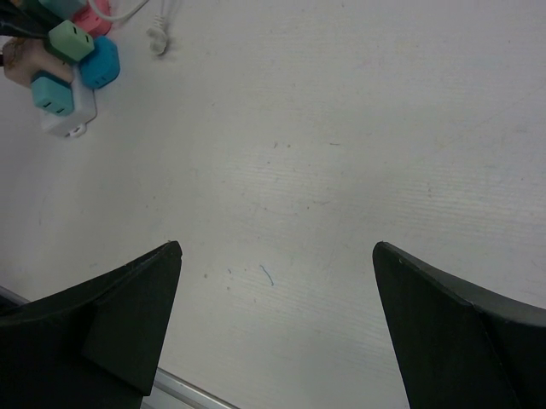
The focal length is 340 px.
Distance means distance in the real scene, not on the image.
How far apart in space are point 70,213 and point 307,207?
0.362 meters

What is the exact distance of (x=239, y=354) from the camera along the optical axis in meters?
0.336

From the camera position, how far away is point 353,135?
0.316m

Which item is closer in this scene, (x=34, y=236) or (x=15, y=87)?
(x=34, y=236)

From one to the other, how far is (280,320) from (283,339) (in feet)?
0.057

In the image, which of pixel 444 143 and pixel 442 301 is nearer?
pixel 442 301

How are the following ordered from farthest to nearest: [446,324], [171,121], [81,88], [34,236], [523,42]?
[34,236] > [81,88] > [171,121] > [523,42] > [446,324]

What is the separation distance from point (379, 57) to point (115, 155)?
1.157 feet

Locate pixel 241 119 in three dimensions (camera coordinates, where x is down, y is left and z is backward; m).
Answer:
(-0.100, 0.043, -0.372)

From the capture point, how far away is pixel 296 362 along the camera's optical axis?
0.310 metres

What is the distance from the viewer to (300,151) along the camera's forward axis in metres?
0.336

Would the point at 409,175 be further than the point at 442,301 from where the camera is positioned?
Yes

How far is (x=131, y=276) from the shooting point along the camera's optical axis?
0.101 metres

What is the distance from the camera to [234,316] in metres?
0.344

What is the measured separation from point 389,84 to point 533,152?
0.129 m

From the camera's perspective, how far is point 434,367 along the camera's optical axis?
0.092 meters

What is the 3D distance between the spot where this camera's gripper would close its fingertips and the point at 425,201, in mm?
183

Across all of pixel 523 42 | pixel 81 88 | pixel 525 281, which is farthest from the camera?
pixel 81 88

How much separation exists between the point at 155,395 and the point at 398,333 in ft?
1.144

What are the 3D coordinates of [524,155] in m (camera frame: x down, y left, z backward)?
(-0.042, -0.189, -0.256)

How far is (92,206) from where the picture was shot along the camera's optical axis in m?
0.459

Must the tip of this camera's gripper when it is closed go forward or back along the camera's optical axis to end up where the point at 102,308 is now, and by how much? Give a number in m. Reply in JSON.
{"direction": "back", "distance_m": 0.065}

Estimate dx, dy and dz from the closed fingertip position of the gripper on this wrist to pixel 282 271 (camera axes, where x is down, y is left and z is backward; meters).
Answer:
(0.042, -0.004, -0.178)

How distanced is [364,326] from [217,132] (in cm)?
25.7

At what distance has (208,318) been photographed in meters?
0.356

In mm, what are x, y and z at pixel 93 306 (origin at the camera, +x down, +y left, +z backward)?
(23, 45, -80)

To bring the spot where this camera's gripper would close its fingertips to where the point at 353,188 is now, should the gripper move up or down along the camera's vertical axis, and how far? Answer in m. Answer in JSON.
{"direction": "up", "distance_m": 0.037}
